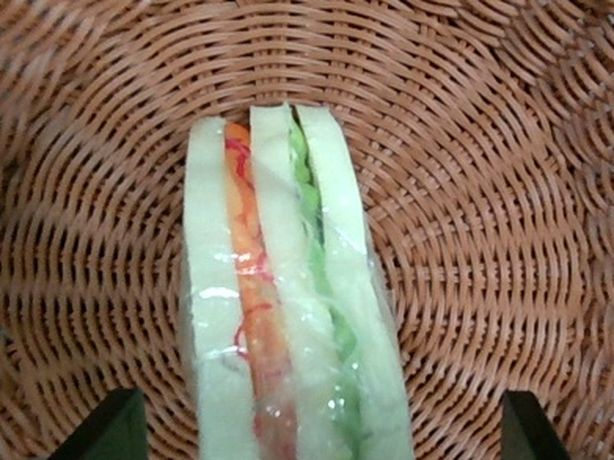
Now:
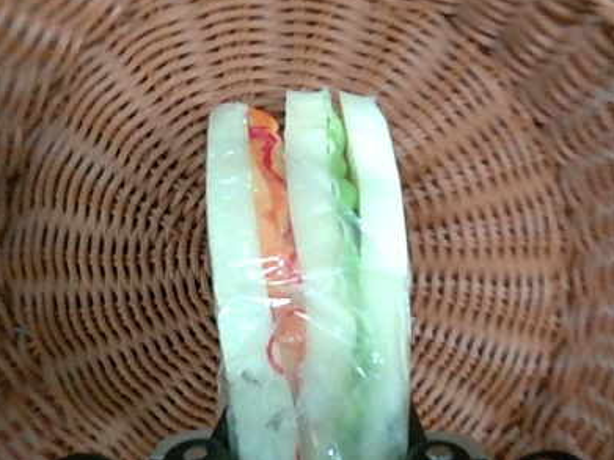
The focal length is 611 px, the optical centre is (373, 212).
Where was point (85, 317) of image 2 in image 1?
[75, 324]
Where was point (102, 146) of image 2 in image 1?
[115, 143]
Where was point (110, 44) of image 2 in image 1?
[133, 37]
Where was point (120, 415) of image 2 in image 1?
hidden
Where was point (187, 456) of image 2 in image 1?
on the gripper
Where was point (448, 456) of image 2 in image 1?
on the gripper
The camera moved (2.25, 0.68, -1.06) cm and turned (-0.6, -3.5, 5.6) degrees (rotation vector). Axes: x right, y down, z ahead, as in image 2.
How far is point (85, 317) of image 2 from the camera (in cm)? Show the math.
Same point in image 1: (75, 324)
Lens distortion: small
Without the rotation = (75, 324) rotated by (0.6, 3.5, -5.6) degrees = (132, 340)
Parallax in x = 132 - 85 = 47 px
Pixels from centre = 132 - 373 = -241 px
Depth = (focal length × move right - pixels from centre × move ahead) / parallax = (611 × 2.25 - (-241) × (-1.06)) / 47 = (1374.75 - 255.46) / 47 = 1119.29 / 47 = 23.8 cm
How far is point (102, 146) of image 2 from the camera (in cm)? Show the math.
Same point in image 1: (115, 143)
Lens distortion: small
Without the rotation = (115, 143) rotated by (0.6, 3.5, -5.6) degrees = (152, 161)
Parallax in x = 152 - 102 = 50 px
Pixels from centre = 152 - 373 = -221 px
Depth = (focal length × move right - pixels from centre × move ahead) / parallax = (611 × 2.25 - (-221) × (-1.06)) / 50 = (1374.75 - 234.26) / 50 = 1140.49 / 50 = 22.8 cm
